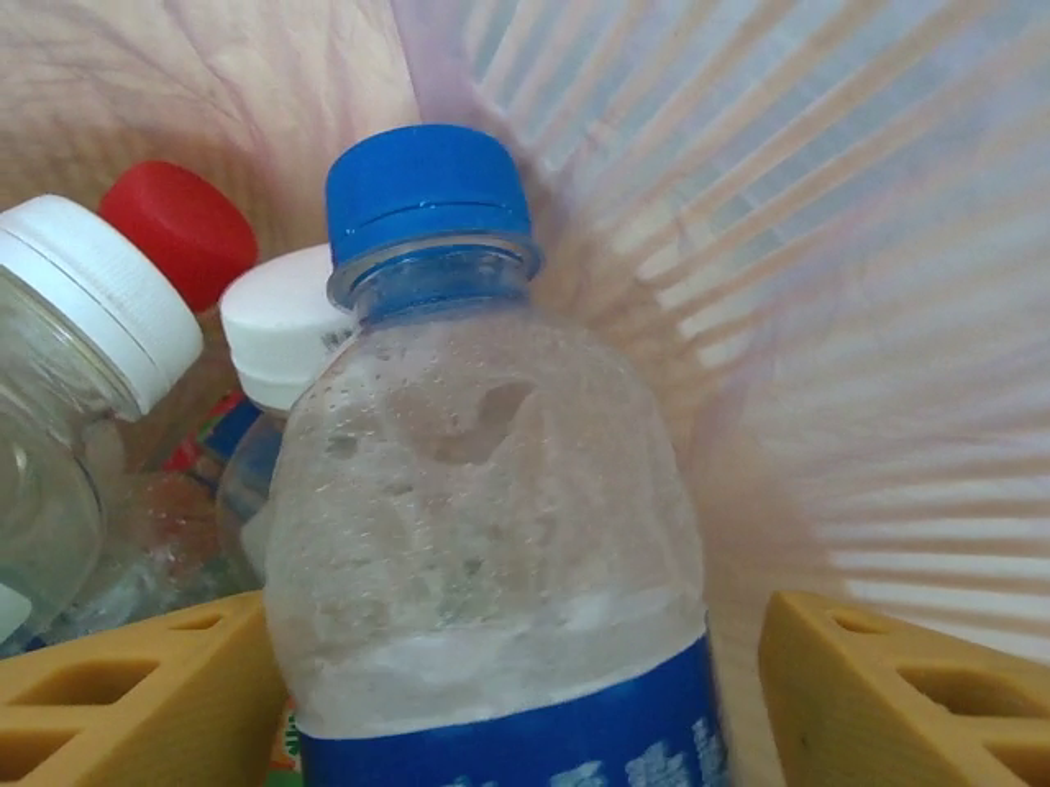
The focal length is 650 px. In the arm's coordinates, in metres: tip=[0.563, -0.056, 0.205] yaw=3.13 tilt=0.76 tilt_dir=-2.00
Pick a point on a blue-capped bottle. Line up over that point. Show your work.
Blue-capped bottle: pixel (476, 541)
Spot straight below the gripper: (525, 622)
Error right in the image ≈ -0.016 m
Error up in the image ≈ 0.012 m
Image right, in the arm's axes = (cos(yaw), sin(yaw)) = (cos(3.13), sin(3.13)) = (-1.000, 0.012)
Image up, in the arm's axes = (-sin(yaw), cos(yaw)) = (-0.012, -1.000)
Move = error right × image right + error up × image up = -0.016 × (-1.000, 0.012) + 0.012 × (-0.012, -1.000) = (0.016, -0.012) m
Goal = tip + move = (0.563, -0.056) + (0.016, -0.012) = (0.579, -0.068) m
Length of the move = √(0.016² + (-0.012)²) = 0.02000 m
Lined up before the move (within 0.02 m)? 0.02000 ≥ 0.02, so no
